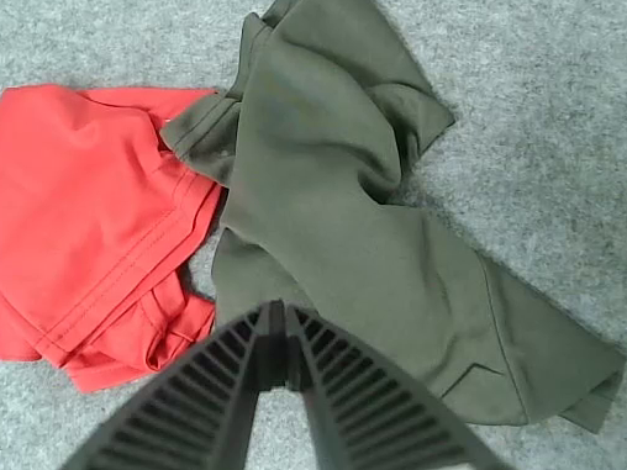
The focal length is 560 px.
The spot at (365, 0) sits 31.2 centimetres from the camera.
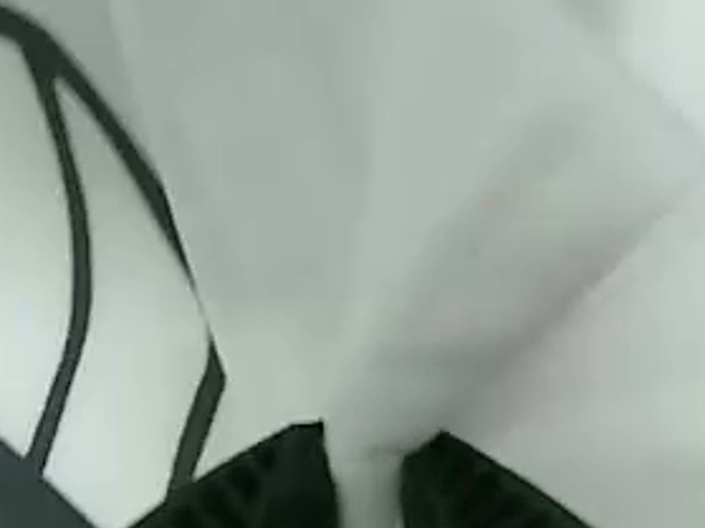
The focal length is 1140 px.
The spot at (597, 339) sits 13.6 centimetres from the camera.
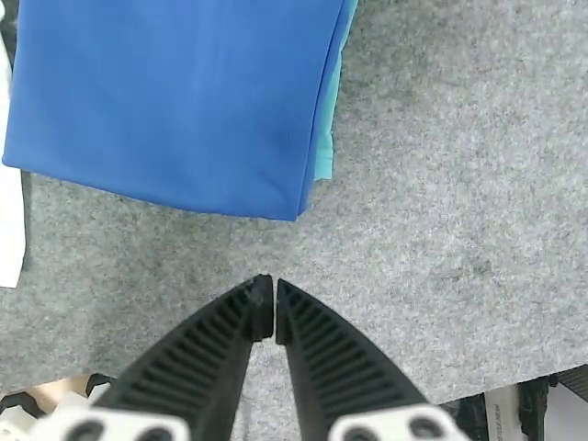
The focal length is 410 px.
The spot at (166, 39) sits 18.4 centimetres from the camera.
